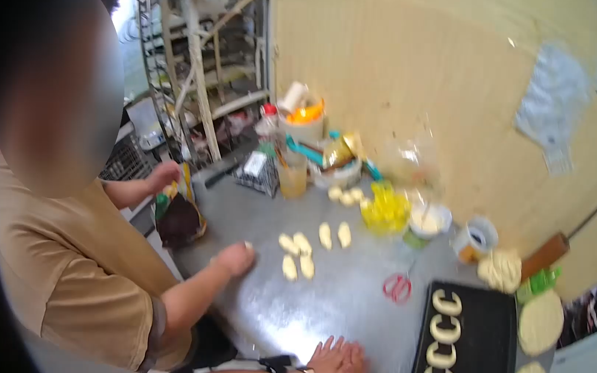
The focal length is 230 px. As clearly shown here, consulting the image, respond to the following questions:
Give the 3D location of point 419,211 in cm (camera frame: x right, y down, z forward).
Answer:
(42.3, 8.8, 71.5)

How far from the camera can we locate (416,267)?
2.101ft

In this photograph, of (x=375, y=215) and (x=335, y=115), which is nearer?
(x=375, y=215)

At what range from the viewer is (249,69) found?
3.146 ft

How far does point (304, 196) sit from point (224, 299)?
473 mm

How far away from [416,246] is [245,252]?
1.841 feet

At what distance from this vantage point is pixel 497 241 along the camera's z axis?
22.47 inches

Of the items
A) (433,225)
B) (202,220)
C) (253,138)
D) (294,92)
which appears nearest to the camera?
(433,225)

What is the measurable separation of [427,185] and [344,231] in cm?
34.6

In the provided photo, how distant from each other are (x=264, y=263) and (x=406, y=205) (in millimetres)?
520

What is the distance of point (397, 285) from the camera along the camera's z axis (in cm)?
59.9

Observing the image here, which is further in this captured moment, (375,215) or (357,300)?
(375,215)

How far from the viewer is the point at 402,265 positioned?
2.142ft

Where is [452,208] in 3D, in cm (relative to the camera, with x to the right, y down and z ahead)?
(56.9, 7.9, 70.7)

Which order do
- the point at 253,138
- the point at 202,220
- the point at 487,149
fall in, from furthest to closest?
1. the point at 253,138
2. the point at 202,220
3. the point at 487,149

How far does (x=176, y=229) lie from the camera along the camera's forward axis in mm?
760

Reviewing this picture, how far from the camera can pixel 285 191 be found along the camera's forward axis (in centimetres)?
86.1

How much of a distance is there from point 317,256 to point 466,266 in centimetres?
53.6

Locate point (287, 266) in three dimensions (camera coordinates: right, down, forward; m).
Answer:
(-0.039, 0.241, 0.657)

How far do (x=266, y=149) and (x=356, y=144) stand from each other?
0.364m

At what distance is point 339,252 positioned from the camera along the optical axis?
0.699 meters

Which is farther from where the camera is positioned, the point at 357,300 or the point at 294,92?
the point at 294,92

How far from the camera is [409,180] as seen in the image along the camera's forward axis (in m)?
0.775
